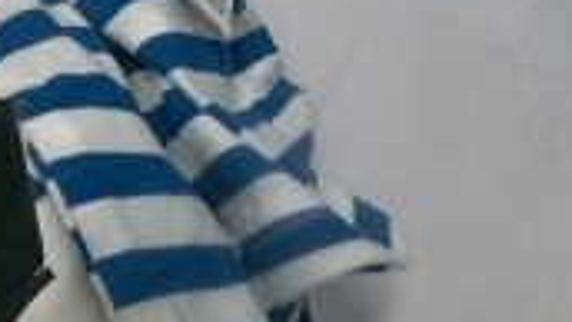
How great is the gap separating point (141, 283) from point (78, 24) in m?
0.068

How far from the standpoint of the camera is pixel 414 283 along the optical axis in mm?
208

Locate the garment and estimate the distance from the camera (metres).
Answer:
(114, 131), 0.137 metres

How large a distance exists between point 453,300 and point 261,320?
82 millimetres

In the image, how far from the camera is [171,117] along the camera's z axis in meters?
0.160

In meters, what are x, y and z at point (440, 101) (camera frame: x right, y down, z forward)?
(0.053, -0.020, 0.243)

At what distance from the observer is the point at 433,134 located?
0.236 meters

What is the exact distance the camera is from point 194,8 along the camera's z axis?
175mm

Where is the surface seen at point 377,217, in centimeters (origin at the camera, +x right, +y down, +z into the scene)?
(2.3, 1.4, 17.8)

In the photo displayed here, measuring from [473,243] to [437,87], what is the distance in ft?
0.189

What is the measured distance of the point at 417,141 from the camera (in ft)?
0.764

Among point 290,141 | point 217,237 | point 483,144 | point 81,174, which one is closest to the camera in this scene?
point 81,174

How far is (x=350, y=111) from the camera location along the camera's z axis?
233mm

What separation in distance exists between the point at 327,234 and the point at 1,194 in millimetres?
73

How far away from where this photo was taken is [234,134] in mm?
155

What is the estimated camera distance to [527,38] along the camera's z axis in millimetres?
267

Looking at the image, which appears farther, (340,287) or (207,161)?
(340,287)

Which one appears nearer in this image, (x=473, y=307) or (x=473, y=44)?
(x=473, y=307)
